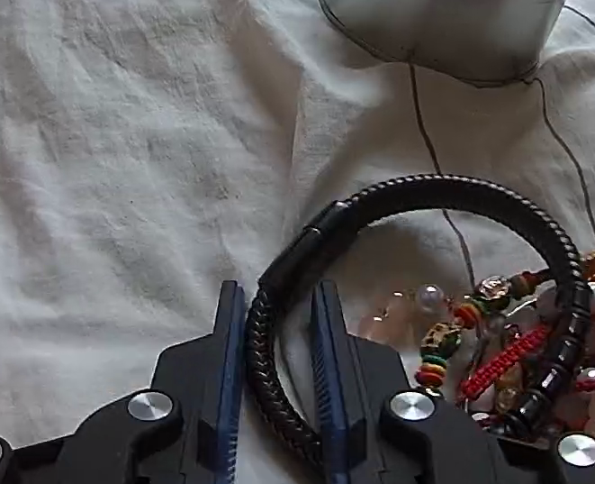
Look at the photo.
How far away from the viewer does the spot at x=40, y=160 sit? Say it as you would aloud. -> Six inches
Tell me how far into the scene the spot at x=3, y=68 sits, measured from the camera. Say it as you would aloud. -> Six inches
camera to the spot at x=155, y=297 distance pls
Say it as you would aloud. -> Five inches
